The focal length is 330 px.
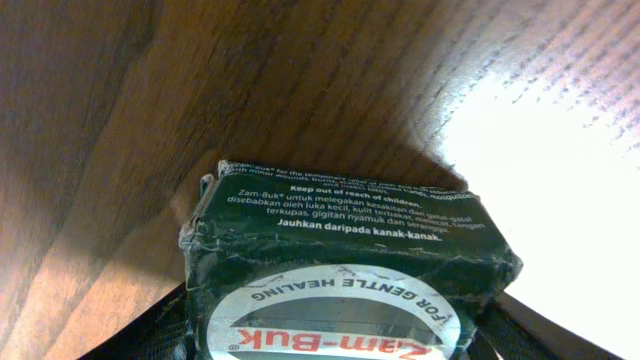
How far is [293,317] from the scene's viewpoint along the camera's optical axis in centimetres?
6.6

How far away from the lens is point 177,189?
0.266ft

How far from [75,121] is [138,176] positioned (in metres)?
0.018

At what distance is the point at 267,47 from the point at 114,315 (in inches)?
4.06

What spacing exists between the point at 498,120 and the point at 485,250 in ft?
0.094

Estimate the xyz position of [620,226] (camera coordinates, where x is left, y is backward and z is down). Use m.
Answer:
(-0.080, -0.085, 0.013)

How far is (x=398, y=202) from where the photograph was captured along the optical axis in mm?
71

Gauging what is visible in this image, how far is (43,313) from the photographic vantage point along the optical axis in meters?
0.108

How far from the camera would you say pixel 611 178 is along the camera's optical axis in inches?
3.04

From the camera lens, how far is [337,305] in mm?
64

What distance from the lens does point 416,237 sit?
0.062 m

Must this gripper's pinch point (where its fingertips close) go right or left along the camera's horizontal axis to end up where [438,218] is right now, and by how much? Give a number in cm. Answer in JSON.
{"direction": "right", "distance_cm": 2.6}

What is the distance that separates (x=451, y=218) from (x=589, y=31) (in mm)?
43

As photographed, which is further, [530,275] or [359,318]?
[530,275]

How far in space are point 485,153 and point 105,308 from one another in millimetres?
124

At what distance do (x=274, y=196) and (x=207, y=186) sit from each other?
0.022 m

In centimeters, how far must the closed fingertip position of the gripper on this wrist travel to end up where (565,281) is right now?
7.5

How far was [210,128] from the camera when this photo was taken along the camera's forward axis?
0.072 meters

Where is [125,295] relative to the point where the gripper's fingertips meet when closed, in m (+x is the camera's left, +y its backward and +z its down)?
(0.061, -0.008, 0.002)

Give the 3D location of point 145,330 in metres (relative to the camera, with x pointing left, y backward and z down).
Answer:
(0.035, -0.065, 0.031)

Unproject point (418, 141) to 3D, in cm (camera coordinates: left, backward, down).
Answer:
(-2.3, -7.3, -0.8)

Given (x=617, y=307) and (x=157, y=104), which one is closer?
(x=157, y=104)

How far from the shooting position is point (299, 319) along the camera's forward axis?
2.60 inches

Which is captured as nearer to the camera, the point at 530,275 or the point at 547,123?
the point at 547,123
